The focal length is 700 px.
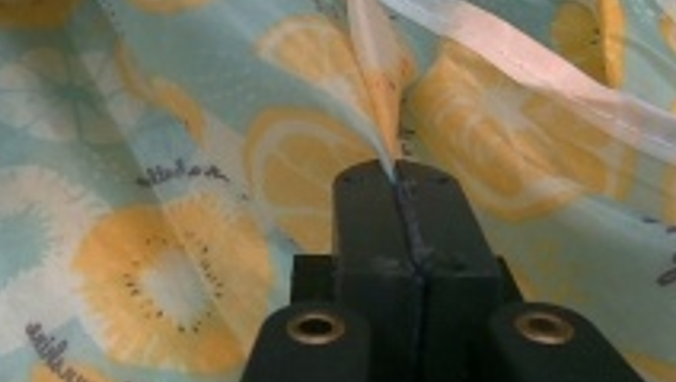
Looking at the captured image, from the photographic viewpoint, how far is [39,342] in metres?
0.15

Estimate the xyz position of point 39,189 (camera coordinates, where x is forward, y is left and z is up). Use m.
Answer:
(0.169, 0.073, 0.000)

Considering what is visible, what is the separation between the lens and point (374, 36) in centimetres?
10.8

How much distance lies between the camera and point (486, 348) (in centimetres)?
7.1

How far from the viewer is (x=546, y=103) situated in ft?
0.34

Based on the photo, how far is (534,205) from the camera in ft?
0.34

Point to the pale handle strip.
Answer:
(550,58)

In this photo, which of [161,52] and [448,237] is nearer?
[448,237]

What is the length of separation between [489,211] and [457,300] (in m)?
0.04

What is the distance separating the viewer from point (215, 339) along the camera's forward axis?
14.7 centimetres

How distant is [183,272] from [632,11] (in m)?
0.12

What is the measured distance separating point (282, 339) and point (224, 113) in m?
0.07

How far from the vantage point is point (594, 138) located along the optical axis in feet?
0.34

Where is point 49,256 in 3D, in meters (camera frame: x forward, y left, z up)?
(0.160, 0.067, -0.015)

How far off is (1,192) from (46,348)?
0.04m

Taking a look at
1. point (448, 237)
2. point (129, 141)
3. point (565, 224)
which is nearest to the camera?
point (448, 237)

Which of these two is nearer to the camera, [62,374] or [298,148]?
[298,148]

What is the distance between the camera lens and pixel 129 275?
0.16 metres
